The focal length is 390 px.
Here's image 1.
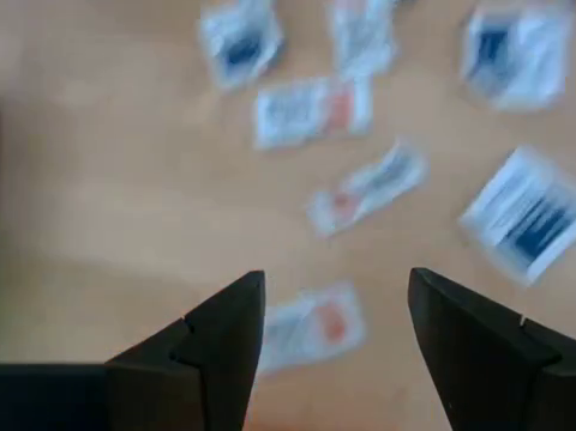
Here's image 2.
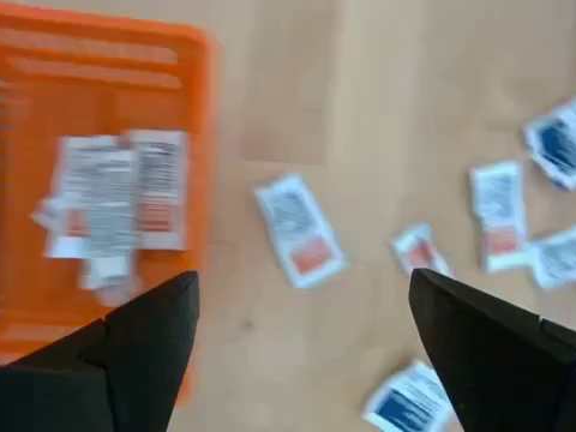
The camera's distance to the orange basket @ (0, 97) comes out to 187 millimeters.
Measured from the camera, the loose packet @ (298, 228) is 218 millimeters away.
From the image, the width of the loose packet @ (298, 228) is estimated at 34 millimeters.
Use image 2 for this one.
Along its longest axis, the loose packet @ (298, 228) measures 63 millimeters.
